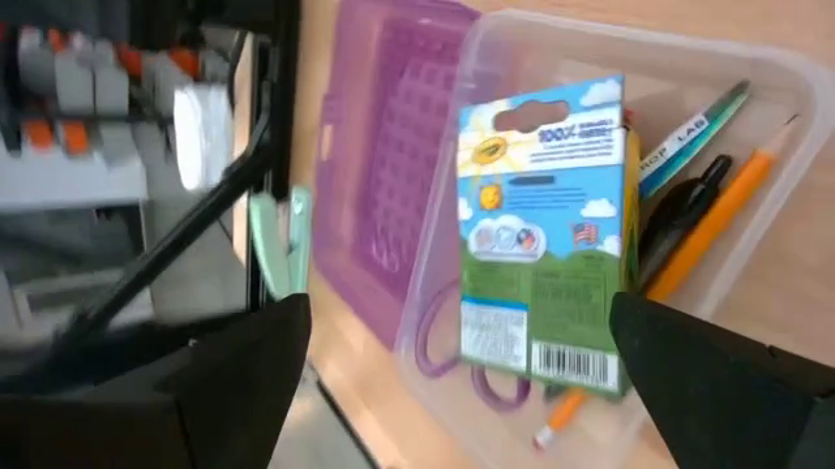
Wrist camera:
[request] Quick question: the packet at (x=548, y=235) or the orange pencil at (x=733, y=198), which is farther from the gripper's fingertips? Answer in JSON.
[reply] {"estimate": "orange pencil"}
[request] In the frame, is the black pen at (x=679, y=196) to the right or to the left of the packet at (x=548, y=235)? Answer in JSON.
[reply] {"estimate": "right"}
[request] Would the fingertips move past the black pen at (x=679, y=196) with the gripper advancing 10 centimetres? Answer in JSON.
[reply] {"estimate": true}
